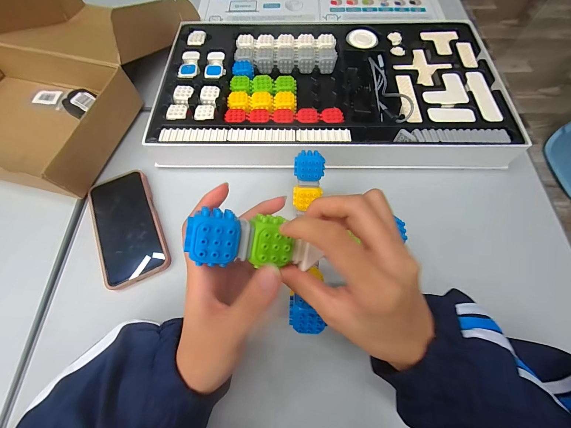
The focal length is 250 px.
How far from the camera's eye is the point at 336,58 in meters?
0.441

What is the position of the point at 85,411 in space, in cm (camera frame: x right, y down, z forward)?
(-15.6, 15.4, 19.6)

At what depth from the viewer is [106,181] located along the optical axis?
1.251 ft

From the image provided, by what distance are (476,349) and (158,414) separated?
23.0 centimetres

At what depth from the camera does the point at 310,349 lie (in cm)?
30.6

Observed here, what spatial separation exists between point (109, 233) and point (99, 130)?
0.158 meters

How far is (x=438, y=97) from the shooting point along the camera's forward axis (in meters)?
0.391

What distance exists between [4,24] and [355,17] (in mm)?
678

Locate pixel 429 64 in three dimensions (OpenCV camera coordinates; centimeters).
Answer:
(24.8, -25.8, 43.1)

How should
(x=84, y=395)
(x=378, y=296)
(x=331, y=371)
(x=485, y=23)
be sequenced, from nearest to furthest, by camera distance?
(x=378, y=296) < (x=84, y=395) < (x=331, y=371) < (x=485, y=23)

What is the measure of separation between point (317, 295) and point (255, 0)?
2.237ft

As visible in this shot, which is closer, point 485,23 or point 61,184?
point 61,184

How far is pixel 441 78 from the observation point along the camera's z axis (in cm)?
40.8

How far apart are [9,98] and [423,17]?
841mm

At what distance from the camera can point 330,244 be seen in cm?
13.9

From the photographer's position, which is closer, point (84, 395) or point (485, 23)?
point (84, 395)

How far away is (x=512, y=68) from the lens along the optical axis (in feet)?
4.523

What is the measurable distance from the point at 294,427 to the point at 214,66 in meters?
0.528

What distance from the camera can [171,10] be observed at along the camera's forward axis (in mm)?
461

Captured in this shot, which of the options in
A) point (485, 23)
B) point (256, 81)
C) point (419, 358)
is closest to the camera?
point (419, 358)

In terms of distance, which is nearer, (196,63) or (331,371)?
(331,371)

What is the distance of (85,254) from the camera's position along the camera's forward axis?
1.214 feet

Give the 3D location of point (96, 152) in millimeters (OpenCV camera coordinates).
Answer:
(-287, -93, 381)
